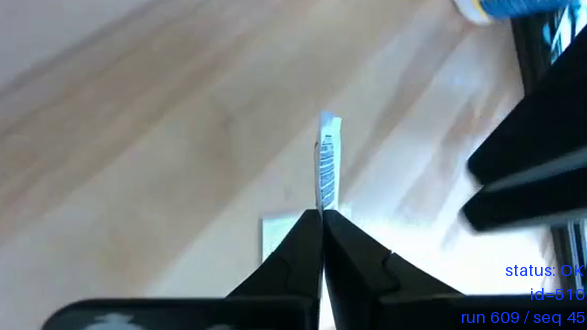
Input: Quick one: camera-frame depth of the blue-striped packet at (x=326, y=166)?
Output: Approx. 12.0 cm.
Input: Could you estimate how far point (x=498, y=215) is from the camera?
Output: Approx. 12.8 cm.
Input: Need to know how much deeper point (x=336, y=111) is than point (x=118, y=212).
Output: Approx. 6.5 cm.
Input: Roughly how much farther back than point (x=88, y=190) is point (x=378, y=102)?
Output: Approx. 9.4 cm.
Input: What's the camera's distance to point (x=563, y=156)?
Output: Approx. 9.7 cm.
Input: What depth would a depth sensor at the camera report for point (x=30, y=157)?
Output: Approx. 9.8 cm.
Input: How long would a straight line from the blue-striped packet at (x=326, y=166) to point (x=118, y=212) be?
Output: Approx. 7.2 cm.
